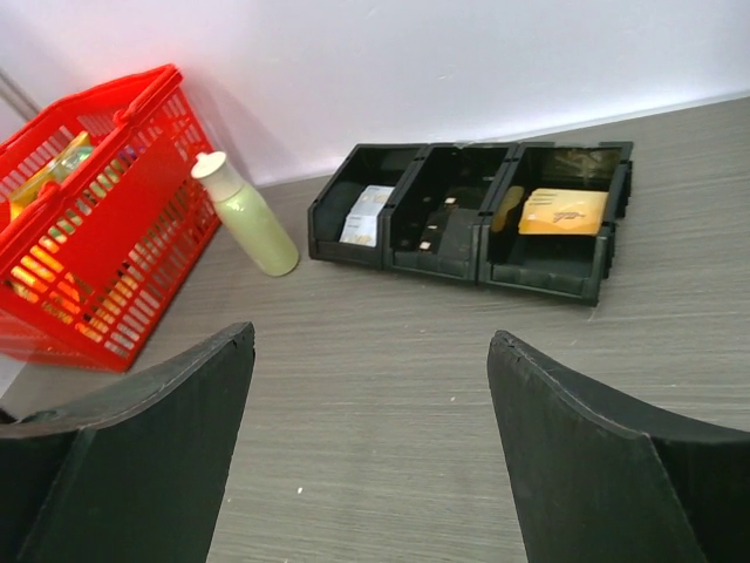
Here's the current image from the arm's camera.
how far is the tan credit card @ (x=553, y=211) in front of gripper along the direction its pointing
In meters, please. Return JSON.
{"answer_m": 0.311}

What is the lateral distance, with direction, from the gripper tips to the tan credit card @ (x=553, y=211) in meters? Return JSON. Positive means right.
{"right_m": 0.202}

